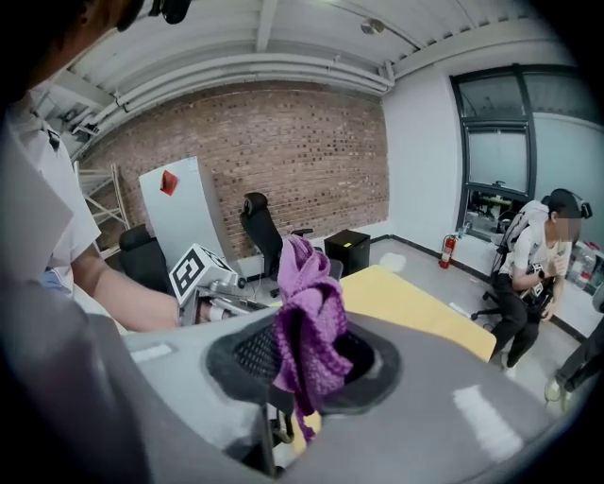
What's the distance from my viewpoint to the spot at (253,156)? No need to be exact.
approximately 5 ft
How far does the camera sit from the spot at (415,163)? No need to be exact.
approximately 5 ft
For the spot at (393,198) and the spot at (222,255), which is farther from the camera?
the spot at (393,198)
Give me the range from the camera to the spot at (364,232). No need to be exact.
approximately 7 ft
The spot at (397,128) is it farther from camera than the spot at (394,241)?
no
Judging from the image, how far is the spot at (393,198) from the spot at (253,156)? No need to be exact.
approximately 7 ft
